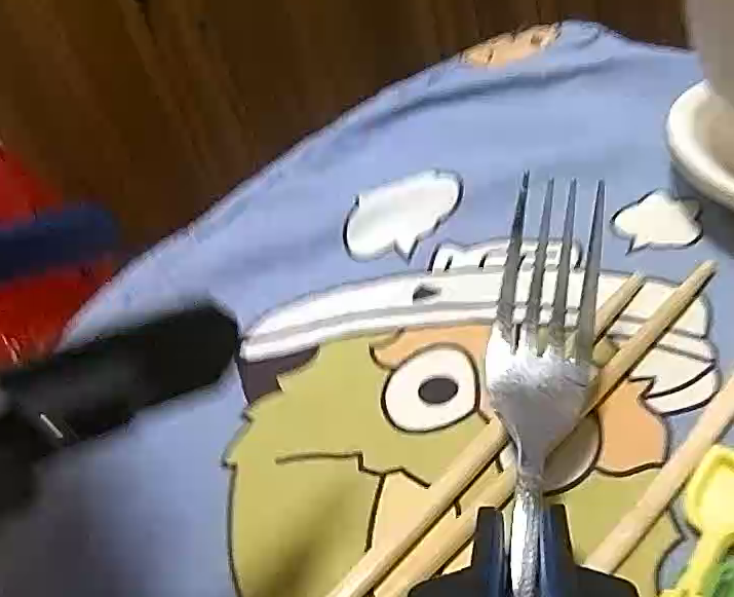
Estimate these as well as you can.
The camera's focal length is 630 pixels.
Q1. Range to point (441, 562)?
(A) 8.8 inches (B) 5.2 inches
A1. B

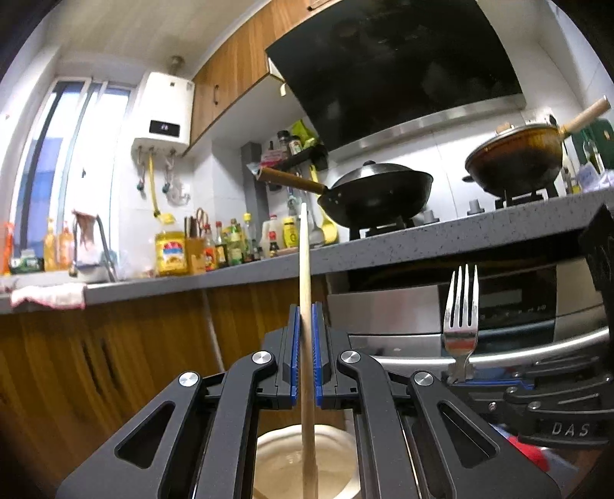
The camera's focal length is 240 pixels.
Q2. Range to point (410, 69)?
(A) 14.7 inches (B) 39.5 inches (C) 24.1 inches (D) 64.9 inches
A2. C

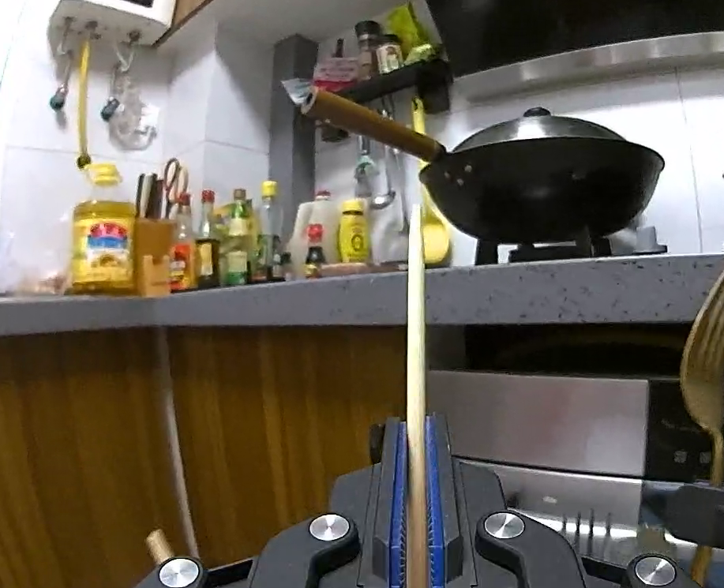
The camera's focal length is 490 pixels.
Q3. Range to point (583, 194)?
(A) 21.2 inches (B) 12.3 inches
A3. A

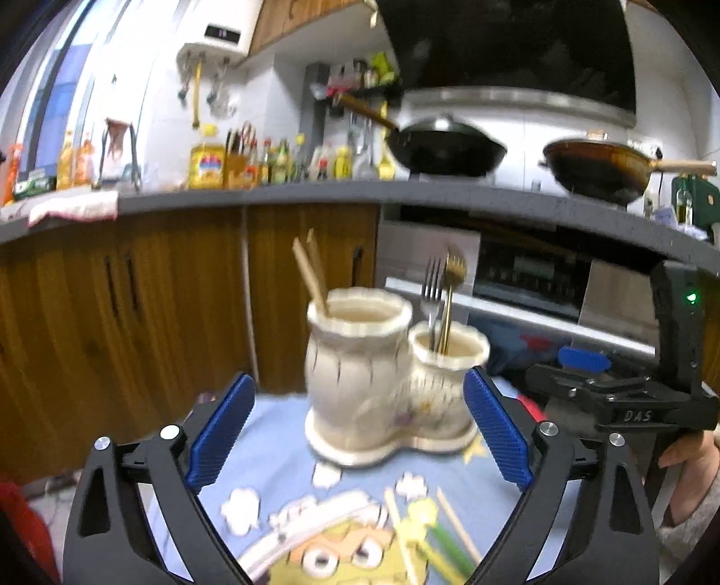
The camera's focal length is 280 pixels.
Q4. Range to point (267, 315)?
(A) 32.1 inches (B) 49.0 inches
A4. A

